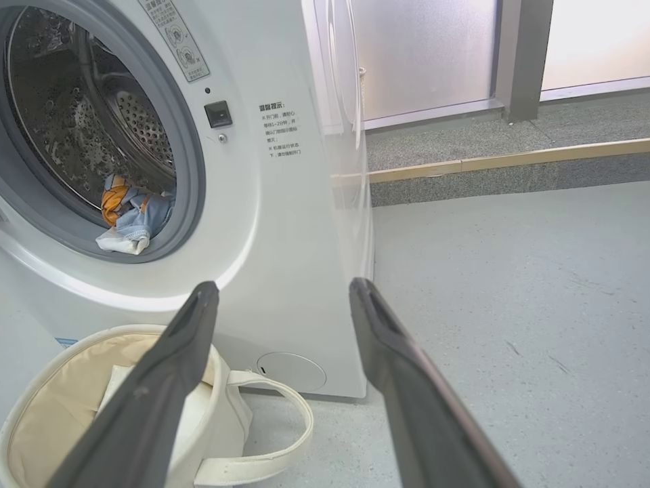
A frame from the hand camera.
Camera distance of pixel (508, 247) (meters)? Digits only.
0.834
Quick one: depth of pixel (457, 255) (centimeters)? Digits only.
83.5
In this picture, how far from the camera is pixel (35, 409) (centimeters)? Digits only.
40.6
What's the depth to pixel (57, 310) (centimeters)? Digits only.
52.8
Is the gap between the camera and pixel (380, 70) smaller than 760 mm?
No
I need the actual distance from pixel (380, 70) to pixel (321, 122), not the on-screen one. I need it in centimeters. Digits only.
100.7
